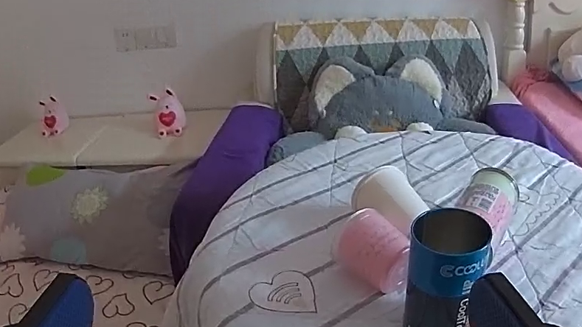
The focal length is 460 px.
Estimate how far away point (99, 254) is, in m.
1.150
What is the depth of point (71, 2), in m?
1.595
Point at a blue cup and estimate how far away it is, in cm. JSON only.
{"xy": [445, 234], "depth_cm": 36.1}
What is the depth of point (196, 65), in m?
1.632
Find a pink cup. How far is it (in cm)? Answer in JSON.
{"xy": [367, 247], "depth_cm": 41.6}
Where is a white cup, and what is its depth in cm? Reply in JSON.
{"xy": [383, 191], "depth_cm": 48.9}
